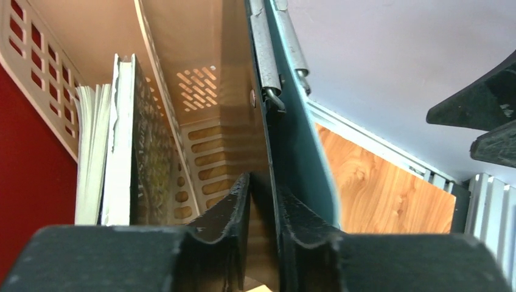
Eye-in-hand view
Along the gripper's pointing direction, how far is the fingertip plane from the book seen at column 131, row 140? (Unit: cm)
3.9 cm
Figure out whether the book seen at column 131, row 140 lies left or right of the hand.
Left
